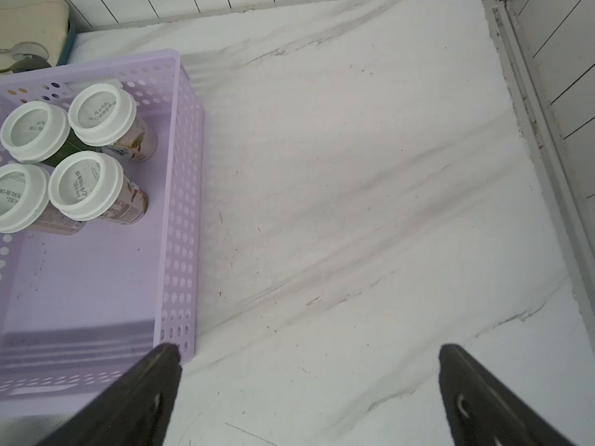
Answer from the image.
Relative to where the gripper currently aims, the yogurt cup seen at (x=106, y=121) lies 22 cm left and 3 cm up.
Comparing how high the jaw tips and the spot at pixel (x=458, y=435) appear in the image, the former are higher.
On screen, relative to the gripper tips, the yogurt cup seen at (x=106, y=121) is higher.
